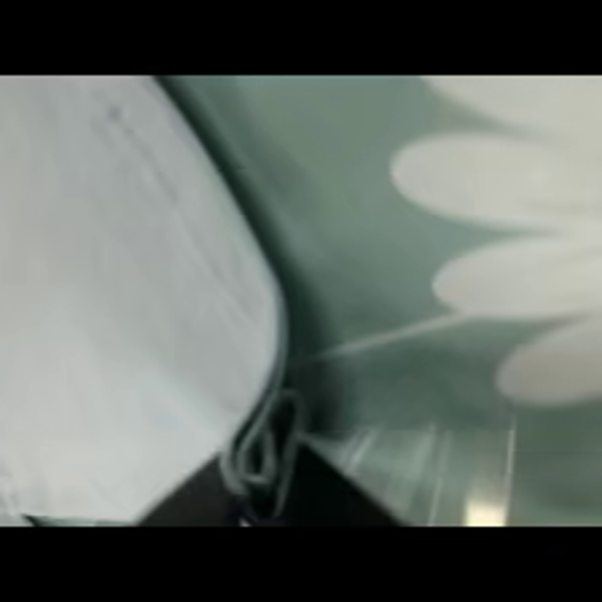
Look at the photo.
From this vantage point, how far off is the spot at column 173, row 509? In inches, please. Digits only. 5.4
